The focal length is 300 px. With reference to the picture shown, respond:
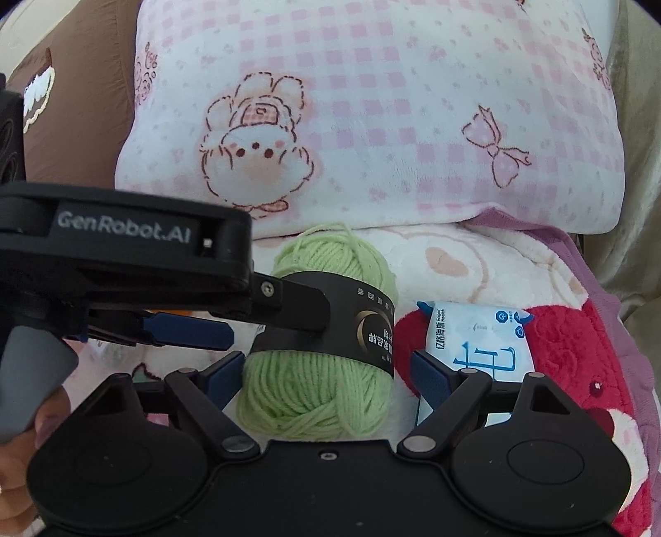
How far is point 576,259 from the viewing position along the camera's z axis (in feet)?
0.713

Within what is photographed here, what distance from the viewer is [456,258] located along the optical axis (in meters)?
0.234

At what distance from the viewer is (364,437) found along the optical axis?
116mm

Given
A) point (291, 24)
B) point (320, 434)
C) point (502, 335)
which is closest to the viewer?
point (320, 434)

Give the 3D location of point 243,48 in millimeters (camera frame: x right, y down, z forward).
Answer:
(-79, -224, 219)

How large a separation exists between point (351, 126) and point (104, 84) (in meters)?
0.326

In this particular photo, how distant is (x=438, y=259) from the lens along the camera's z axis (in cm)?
23.5

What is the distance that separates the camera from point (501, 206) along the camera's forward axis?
24.3 cm

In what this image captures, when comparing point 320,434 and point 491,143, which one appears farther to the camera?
point 491,143

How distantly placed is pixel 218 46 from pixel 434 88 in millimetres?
208

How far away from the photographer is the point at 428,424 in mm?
63

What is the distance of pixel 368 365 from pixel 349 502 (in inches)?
3.24

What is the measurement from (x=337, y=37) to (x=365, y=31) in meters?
0.027

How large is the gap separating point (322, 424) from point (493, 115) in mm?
278

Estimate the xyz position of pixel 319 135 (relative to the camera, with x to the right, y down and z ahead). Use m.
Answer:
(-0.007, -0.125, 0.236)

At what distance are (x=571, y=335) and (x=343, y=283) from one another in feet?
0.590

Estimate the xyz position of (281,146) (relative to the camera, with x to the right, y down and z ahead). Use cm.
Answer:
(-3.8, -11.6, 23.8)

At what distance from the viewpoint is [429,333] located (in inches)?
6.83

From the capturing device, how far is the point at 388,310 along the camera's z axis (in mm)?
140

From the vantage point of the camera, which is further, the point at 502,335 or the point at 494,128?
the point at 494,128

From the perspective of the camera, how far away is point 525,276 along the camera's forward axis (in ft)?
0.706

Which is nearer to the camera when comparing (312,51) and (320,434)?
(320,434)

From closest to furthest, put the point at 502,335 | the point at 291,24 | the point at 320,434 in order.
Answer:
the point at 320,434 → the point at 502,335 → the point at 291,24
